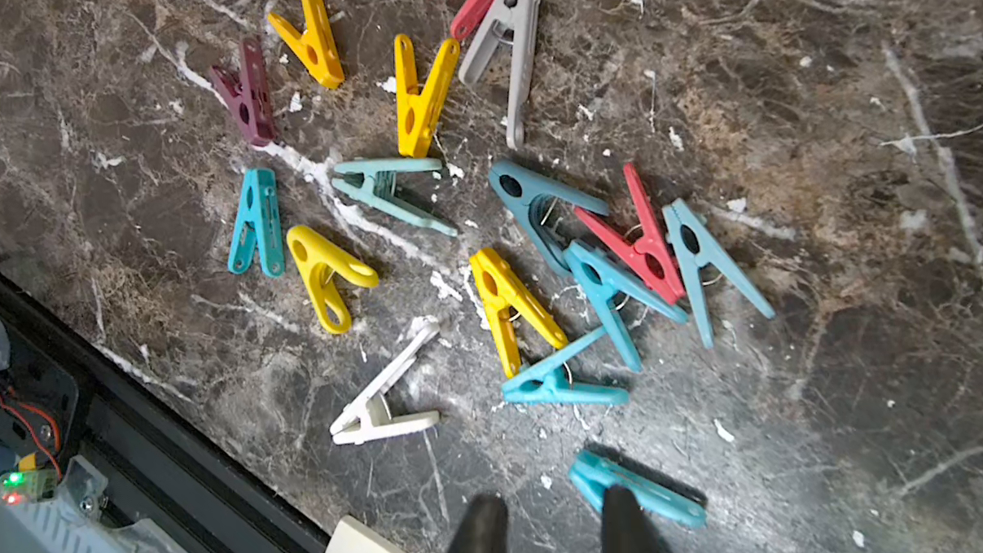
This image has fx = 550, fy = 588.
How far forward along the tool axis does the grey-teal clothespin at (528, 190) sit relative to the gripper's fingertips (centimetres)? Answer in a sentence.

The axial distance from the jaws to the grey-teal clothespin at (528, 190) is 15.3 centimetres.

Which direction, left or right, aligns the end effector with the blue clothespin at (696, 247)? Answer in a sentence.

Horizontally, the blue clothespin at (696, 247) is offset from the gripper to the right.

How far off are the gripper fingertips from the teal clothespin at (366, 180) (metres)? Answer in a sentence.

From the fingertips, the distance to the teal clothespin at (366, 180) comes to 0.207 metres.

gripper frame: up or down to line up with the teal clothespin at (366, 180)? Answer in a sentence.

For pointing at the teal clothespin at (366, 180), the required vertical shift in the tool frame is down.

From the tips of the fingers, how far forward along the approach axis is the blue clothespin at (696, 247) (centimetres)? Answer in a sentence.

The axial distance from the jaws to the blue clothespin at (696, 247) is 13.0 centimetres.

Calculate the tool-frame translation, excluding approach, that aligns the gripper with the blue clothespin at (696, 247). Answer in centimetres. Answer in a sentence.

Aligning the claw with the blue clothespin at (696, 247) in the gripper frame takes 5.8 centimetres right and 2.4 centimetres down.

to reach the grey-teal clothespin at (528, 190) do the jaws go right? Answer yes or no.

no

